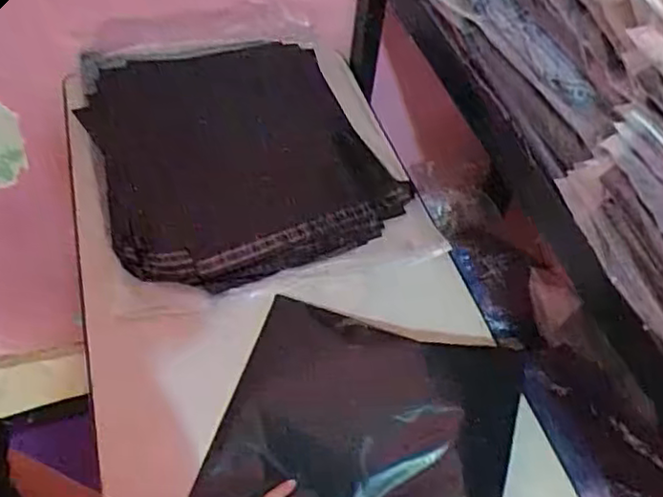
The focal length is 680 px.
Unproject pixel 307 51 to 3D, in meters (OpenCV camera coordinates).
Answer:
(-0.039, -0.316, 1.094)

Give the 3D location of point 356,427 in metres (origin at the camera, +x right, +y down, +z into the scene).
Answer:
(0.025, 0.180, 0.686)

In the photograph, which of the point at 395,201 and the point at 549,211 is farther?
the point at 549,211

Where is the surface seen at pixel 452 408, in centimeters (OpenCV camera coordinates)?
(11.9, 15.8, 67.3)

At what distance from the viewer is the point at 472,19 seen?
772 mm

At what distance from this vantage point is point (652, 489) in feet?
3.486

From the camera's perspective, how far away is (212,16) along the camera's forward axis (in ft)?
3.615

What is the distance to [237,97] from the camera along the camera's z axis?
1011mm

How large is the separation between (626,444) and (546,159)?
2.212 feet

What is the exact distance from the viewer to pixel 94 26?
1045mm

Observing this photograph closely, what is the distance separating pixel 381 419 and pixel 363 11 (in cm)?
67.1

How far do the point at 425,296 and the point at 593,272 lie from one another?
0.623 meters

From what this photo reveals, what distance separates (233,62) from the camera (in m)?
1.007

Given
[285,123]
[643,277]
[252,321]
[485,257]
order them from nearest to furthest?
1. [643,277]
2. [252,321]
3. [285,123]
4. [485,257]

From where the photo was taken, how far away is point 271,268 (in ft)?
2.679

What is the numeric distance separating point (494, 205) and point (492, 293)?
0.683 ft

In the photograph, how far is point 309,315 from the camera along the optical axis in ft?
2.522

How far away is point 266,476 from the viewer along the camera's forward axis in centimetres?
67.3

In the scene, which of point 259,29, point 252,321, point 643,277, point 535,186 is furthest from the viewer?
point 535,186

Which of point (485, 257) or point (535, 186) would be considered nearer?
point (535, 186)

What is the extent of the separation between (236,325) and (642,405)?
0.732 metres

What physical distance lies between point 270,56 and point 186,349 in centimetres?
46.8
